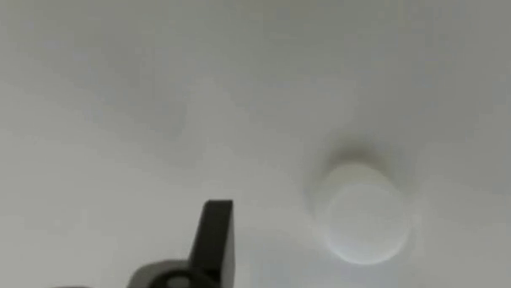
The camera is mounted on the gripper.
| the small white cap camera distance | 17.7cm |
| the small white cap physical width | 2.7cm |
